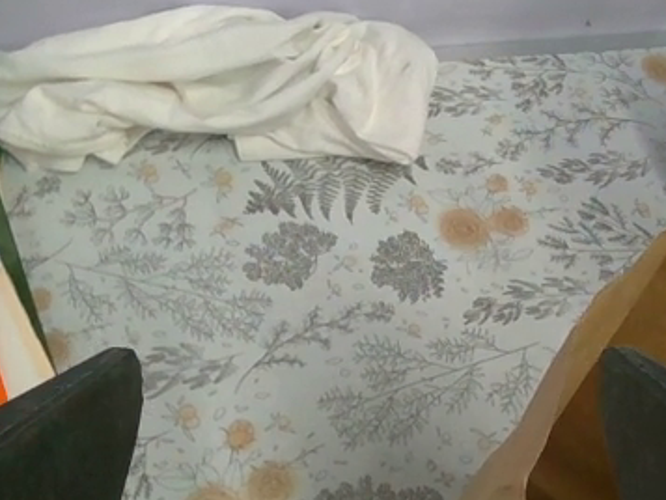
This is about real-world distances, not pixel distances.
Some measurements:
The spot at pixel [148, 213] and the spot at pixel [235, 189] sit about 69 mm from each other.
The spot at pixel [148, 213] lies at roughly 618 mm from the camera.
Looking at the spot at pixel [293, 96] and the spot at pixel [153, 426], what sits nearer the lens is the spot at pixel [153, 426].
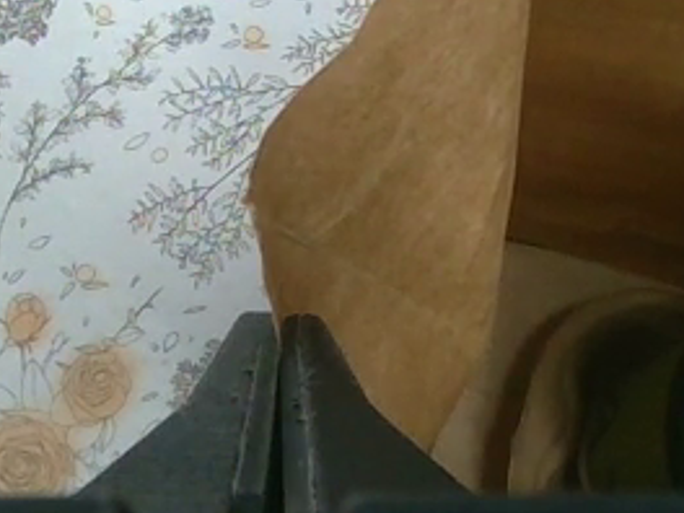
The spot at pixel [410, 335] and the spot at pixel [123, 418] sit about 283 mm from each other.
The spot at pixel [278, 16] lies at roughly 451 mm from the camera.
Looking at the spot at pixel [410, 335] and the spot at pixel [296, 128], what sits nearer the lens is the spot at pixel [296, 128].
